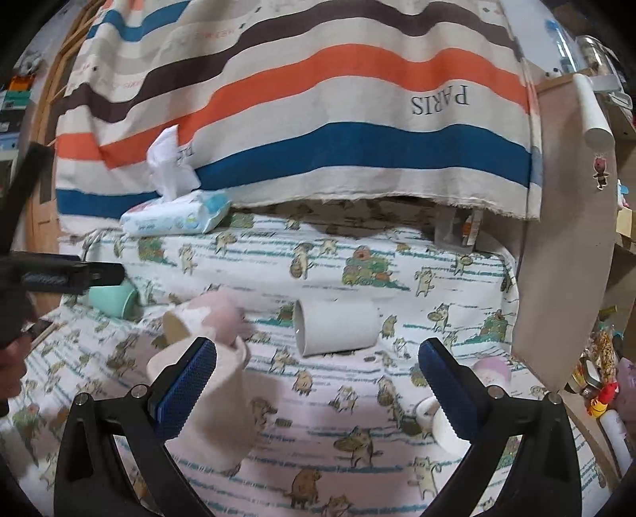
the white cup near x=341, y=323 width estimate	0.07 meters
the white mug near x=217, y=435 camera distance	0.14 meters
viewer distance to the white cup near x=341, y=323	0.32 meters
